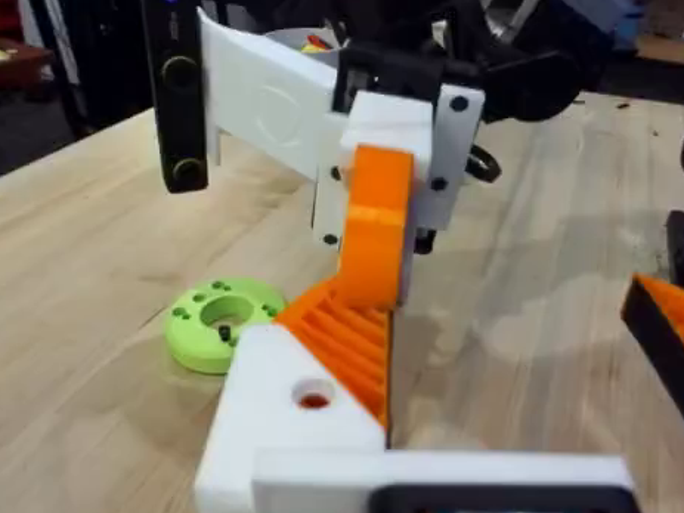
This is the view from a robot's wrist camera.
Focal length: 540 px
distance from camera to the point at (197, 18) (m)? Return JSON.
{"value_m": 0.297}
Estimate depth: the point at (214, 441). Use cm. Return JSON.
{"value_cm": 12.0}
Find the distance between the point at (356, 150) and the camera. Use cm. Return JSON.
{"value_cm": 18.1}
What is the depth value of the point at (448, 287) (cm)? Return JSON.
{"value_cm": 45.3}
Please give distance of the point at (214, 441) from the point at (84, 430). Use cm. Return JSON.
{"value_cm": 26.9}
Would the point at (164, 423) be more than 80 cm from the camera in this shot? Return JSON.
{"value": false}
